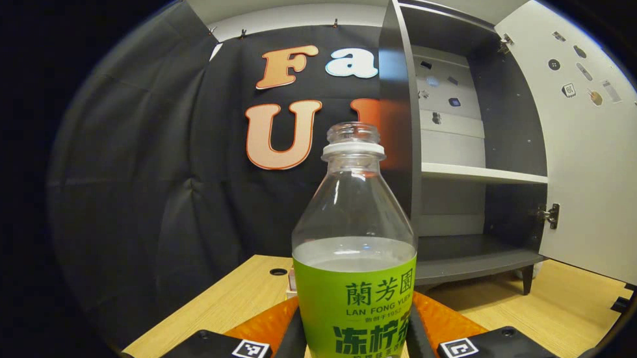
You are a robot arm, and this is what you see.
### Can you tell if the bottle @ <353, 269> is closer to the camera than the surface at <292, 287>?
yes

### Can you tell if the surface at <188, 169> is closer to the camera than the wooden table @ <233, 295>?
no

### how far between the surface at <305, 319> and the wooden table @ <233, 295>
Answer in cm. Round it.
around 47 centimetres

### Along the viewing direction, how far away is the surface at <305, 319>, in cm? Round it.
around 9 centimetres

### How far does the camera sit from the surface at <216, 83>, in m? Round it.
around 0.84 metres

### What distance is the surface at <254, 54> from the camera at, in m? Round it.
around 0.87 metres

